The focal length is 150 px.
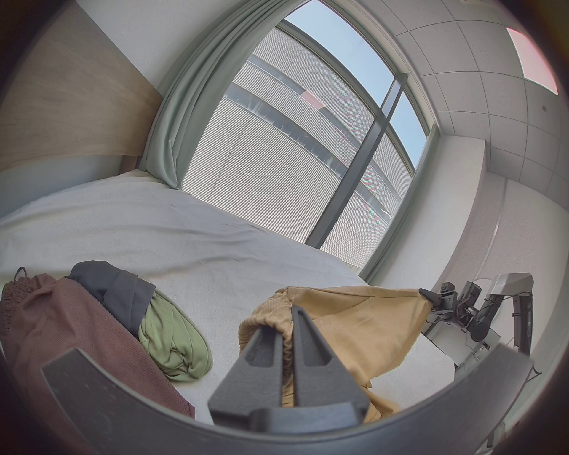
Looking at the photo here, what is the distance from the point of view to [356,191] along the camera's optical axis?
1477 millimetres

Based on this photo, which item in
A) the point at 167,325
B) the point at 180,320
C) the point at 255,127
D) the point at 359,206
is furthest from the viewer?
the point at 359,206

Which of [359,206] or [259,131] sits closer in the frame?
[259,131]

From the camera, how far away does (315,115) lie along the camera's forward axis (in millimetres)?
1124

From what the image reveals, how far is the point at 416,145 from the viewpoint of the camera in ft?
5.486

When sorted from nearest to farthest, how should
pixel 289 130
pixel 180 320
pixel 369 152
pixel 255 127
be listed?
pixel 180 320 → pixel 255 127 → pixel 289 130 → pixel 369 152

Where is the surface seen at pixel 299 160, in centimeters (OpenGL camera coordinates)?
(13.0, 57.8, -123.7)

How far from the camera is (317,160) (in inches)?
51.27

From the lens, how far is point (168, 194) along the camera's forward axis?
68.7cm

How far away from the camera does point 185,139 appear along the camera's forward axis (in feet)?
2.459

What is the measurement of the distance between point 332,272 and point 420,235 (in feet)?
5.075

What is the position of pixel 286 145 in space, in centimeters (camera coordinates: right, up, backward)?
(1.6, 66.1, -114.1)

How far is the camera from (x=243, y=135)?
0.986 metres

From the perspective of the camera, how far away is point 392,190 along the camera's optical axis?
1724 mm

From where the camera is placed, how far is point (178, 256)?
1.185 ft

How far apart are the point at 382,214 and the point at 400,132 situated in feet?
3.649

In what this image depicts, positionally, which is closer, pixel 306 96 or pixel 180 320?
pixel 180 320

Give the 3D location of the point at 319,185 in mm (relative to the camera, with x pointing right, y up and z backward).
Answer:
(341, 404, -1422)

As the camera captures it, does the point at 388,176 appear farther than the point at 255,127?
Yes

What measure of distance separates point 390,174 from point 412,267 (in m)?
1.197

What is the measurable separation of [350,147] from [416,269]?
5.382 feet

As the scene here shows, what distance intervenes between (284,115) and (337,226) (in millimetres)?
1150

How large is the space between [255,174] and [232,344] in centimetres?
110.5
